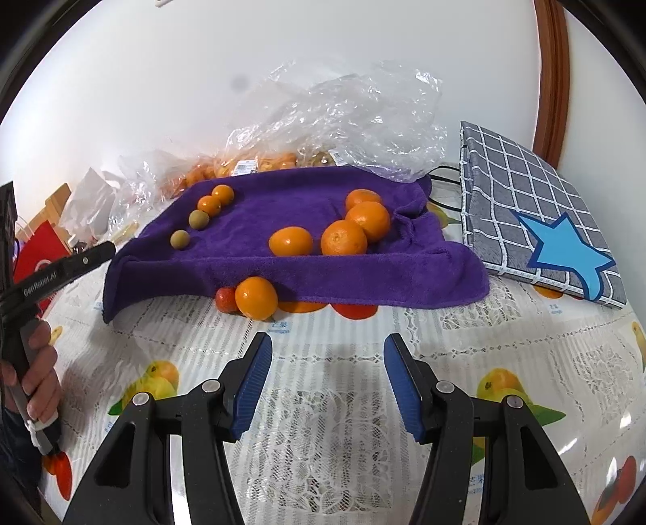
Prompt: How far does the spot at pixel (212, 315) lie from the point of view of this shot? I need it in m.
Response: 0.195

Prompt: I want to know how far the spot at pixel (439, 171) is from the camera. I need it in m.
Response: 0.359

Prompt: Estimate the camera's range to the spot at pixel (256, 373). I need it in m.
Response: 0.091

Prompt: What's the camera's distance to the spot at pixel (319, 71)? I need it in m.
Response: 0.358

